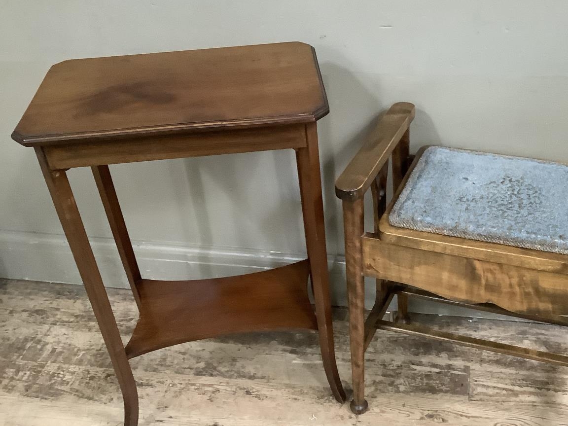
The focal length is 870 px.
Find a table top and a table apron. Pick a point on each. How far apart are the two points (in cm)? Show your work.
Table top: pixel (174, 93), depth ~ 152.3 cm
Table apron: pixel (176, 145), depth ~ 147.4 cm
Offset in the image plane ~ 10.1 cm
Depth offset = 152.3 - 147.4 = 4.9 cm
Distance = sqrt(offset in the image plane**2 + depth offset**2) = sqrt(10.1**2 + 4.9**2) = 11.2 cm
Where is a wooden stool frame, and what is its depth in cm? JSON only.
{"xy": [513, 271], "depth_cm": 153.7}
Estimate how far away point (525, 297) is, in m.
1.56
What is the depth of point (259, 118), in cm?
144.4
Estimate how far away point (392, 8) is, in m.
1.72
